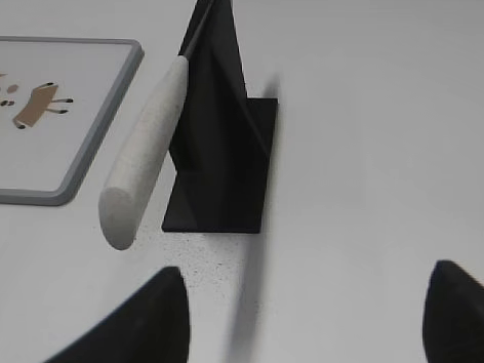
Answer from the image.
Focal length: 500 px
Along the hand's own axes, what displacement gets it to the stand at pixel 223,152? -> 6.2 cm to the left, 5.5 cm down and 27.3 cm forward.
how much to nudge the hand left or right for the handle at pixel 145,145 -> 7.9 cm to the left.
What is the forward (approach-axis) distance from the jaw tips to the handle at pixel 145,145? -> Roughly 14.3 cm.
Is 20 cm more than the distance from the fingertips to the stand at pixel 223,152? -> No.
